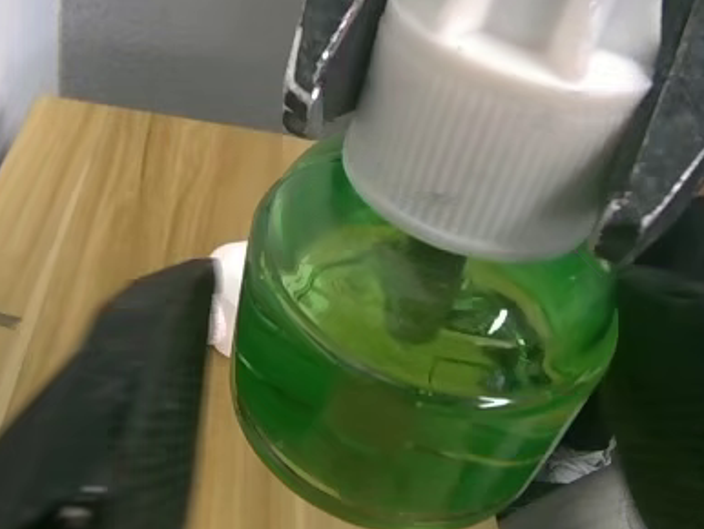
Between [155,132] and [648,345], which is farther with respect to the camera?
[155,132]

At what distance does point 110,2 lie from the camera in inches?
25.13

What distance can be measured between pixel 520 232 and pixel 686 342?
18mm

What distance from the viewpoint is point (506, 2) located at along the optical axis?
0.060 meters

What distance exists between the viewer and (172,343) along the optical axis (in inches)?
2.91

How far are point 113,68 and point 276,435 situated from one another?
662 mm

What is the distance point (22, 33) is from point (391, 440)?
524 mm

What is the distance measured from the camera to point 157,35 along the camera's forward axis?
2.211 feet

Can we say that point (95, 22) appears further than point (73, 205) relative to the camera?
Yes

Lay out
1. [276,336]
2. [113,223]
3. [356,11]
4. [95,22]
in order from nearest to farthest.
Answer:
[356,11], [276,336], [113,223], [95,22]

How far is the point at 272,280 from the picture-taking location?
0.273 feet

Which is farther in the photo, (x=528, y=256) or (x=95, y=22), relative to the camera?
(x=95, y=22)

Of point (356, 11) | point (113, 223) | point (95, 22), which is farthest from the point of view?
point (95, 22)

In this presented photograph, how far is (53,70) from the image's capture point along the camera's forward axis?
2.048 ft

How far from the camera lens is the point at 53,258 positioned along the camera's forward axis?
1.264ft

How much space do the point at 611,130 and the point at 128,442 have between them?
4.9 centimetres

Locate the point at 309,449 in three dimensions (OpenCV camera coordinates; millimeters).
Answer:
(-5, 23, 90)

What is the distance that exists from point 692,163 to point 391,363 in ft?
0.120

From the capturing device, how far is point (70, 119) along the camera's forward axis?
1.595ft

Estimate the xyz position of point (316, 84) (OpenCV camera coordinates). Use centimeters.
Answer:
(-0.3, -1.6, 6.5)

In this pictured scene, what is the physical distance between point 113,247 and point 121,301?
34.1 cm

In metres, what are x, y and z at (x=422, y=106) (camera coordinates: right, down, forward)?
(0.006, -0.014, 0.064)

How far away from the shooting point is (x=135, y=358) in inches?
2.79
